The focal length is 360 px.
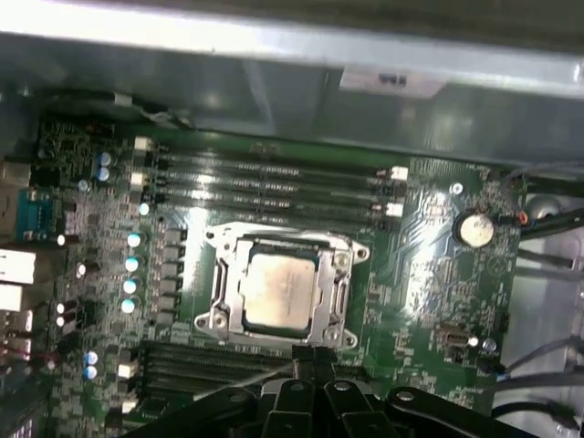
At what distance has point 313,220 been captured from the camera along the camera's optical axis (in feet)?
0.733

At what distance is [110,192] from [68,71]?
0.319ft

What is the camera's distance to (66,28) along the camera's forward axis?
7.3 cm

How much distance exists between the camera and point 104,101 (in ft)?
0.582

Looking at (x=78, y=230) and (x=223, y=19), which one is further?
(x=78, y=230)

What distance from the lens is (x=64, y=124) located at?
0.737 feet

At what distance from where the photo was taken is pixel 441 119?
0.144 metres

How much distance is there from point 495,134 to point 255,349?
0.589 feet

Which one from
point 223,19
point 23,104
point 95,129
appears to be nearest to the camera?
point 223,19

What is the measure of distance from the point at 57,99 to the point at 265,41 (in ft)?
0.489

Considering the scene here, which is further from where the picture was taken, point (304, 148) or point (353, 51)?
point (304, 148)

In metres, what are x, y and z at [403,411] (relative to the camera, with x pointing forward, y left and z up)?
(0.103, -0.032, -0.054)

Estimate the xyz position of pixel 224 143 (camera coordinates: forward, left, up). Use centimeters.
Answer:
(22.2, 4.1, 4.9)

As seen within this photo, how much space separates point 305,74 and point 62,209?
193 mm

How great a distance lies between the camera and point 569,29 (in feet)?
0.234

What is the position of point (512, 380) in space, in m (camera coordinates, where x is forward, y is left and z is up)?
(0.198, -0.122, -0.087)

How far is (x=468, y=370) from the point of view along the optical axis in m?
0.229

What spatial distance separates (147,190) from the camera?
0.696 feet

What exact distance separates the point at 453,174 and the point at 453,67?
0.534ft

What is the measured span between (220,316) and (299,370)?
0.104 metres

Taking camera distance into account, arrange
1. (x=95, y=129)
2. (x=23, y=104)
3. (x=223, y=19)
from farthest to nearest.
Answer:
(x=95, y=129), (x=23, y=104), (x=223, y=19)

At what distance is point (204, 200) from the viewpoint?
0.737 feet
